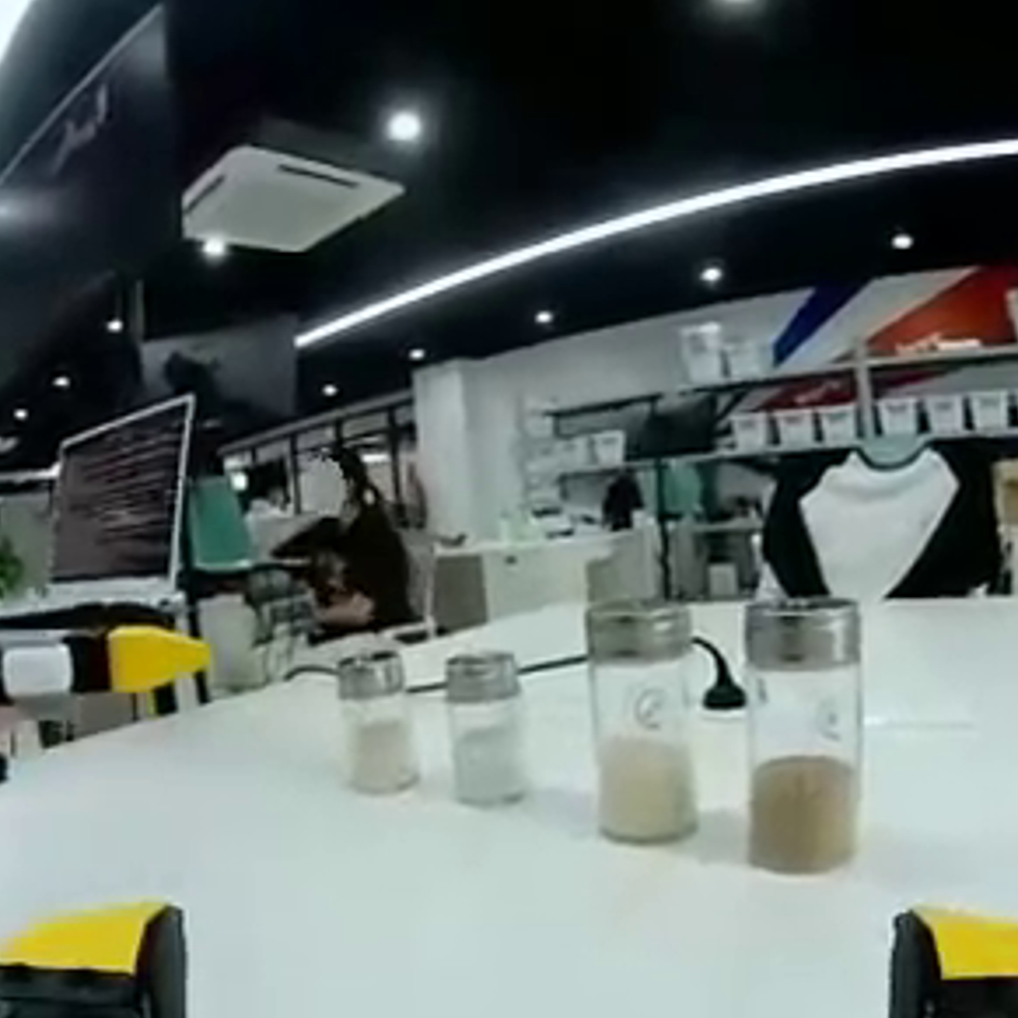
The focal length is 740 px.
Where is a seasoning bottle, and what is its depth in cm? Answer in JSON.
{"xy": [634, 638], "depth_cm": 35.7}
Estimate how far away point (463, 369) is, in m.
5.854
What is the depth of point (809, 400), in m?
4.972
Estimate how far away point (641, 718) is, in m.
0.360
